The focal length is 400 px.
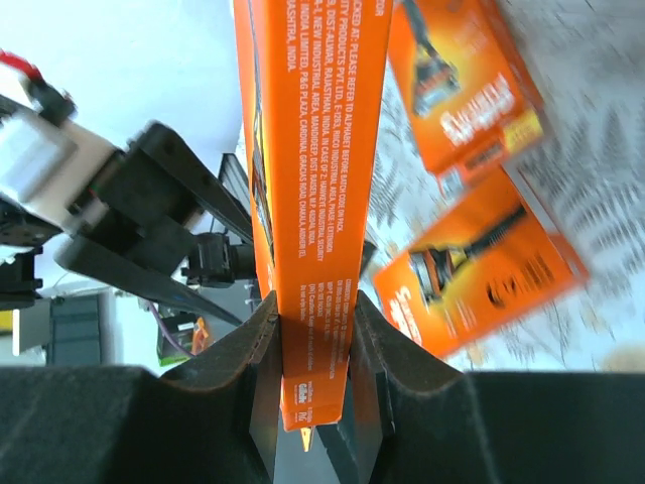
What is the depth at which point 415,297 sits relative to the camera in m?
0.37

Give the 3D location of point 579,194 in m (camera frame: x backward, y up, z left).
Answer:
(-0.267, 0.036, -0.175)

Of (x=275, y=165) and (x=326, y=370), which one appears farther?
(x=326, y=370)

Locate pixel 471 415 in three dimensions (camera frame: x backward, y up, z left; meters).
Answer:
(-0.035, -0.015, -0.013)

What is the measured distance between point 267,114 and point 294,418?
11.1cm

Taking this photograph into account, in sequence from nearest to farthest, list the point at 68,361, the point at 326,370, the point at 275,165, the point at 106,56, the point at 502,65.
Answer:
the point at 275,165 → the point at 326,370 → the point at 502,65 → the point at 106,56 → the point at 68,361

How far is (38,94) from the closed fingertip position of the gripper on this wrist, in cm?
16.5

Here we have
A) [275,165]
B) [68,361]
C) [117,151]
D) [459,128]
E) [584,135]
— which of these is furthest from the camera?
[68,361]

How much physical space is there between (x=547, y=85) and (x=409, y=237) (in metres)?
0.18

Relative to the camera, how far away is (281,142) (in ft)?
0.27

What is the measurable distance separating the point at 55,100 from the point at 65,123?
1.2 centimetres

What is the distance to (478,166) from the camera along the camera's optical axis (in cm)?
31.6

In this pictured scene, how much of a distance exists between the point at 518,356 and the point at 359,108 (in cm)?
29.1

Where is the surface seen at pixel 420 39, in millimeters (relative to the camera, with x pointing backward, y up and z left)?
(-356, 187, -89)

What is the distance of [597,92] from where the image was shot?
0.26 m

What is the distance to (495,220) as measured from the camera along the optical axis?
0.972 feet

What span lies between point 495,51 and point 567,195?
119 millimetres

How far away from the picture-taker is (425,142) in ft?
1.16

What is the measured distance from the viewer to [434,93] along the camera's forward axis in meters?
0.34

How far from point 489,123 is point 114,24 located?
2.088ft

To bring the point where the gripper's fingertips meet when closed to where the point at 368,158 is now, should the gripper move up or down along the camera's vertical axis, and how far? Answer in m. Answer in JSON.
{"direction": "up", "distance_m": 0.038}

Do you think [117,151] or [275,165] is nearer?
[275,165]

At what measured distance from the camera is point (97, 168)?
234mm

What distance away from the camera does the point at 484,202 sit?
0.999 ft

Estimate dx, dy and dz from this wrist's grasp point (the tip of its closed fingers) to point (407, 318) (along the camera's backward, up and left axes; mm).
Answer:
(-228, -49, -82)

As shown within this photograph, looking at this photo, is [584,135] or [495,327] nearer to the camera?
[584,135]

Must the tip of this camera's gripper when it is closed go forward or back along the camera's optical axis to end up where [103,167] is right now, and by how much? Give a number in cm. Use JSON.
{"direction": "forward", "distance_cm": 8.8}
